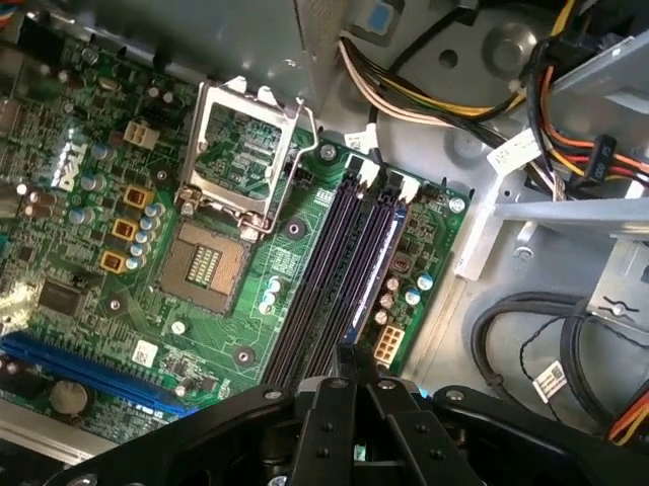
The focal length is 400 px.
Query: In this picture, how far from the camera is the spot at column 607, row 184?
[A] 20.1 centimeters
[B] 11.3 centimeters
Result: [A] 20.1 centimeters
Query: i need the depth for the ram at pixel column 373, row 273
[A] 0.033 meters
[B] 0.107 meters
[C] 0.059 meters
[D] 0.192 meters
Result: [D] 0.192 meters
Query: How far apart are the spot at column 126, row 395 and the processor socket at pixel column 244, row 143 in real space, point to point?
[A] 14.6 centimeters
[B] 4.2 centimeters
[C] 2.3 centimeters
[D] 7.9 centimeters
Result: [A] 14.6 centimeters
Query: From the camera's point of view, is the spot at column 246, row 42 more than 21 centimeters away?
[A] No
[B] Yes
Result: [A] No
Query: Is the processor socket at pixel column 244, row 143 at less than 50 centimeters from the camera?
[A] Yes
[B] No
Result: [A] Yes
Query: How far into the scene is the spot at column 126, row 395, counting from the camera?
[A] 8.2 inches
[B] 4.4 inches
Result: [A] 8.2 inches
